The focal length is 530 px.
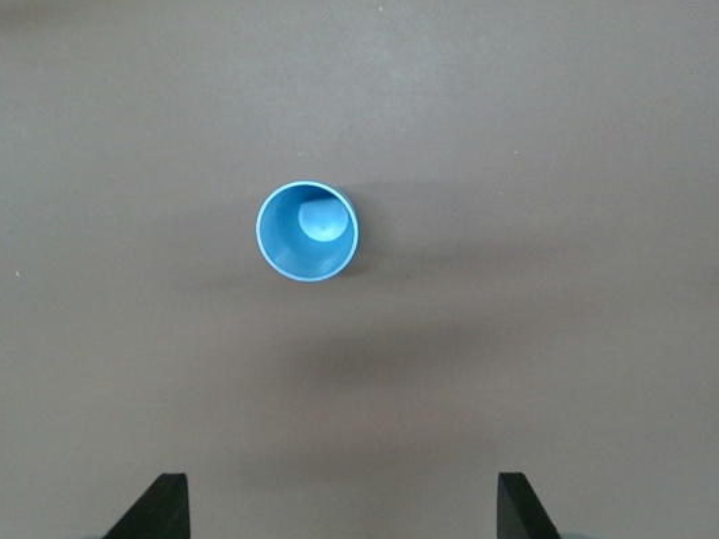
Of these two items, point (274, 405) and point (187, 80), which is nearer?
point (187, 80)

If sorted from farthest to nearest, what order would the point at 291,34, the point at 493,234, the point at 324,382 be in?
1. the point at 324,382
2. the point at 493,234
3. the point at 291,34

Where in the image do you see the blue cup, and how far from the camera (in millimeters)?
(308, 233), 515 millimeters

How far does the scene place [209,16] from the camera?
0.477m

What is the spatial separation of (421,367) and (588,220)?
22.1 centimetres

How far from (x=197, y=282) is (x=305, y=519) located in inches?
11.63

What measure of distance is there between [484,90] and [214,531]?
1.827ft

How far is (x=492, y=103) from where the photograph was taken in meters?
0.482

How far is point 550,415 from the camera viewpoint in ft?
1.797

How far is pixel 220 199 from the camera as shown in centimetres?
51.3

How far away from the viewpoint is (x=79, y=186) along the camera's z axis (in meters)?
0.516

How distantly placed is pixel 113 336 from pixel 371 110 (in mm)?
349

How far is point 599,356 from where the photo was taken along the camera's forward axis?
1.742 ft

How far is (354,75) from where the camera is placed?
1.583 ft

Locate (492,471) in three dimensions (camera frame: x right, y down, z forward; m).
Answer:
(0.147, 0.223, 0.566)

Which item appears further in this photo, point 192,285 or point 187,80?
point 192,285

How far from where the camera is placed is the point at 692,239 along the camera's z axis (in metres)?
0.500

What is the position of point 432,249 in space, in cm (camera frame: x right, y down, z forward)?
(7.2, -1.9, 51.5)
